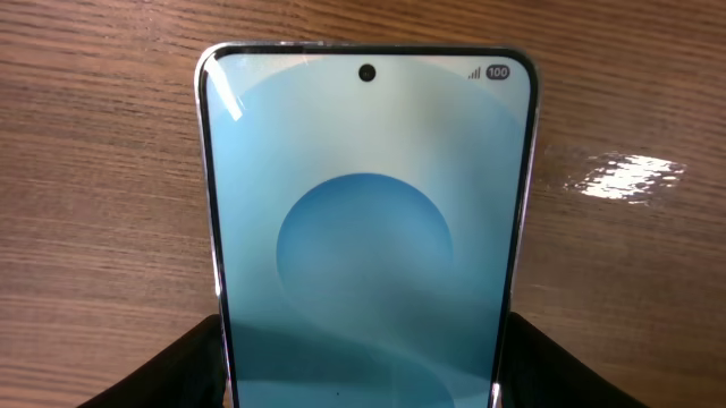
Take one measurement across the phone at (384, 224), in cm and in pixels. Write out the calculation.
Actual span ≈ 6.9 cm
Edges: (211, 224), (521, 224)
Span in the image = 521 − 211 = 310 px
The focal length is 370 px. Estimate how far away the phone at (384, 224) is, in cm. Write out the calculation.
Depth = focal length × actual span ÷ span in the image = 370 × 6.9 ÷ 310 = 8.2 cm
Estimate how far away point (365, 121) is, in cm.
7.5
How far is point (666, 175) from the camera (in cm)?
13.7
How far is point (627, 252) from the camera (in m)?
0.147
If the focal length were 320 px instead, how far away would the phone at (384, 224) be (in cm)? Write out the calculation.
Depth = focal length × actual span ÷ span in the image = 320 × 6.9 ÷ 310 = 7.1 cm
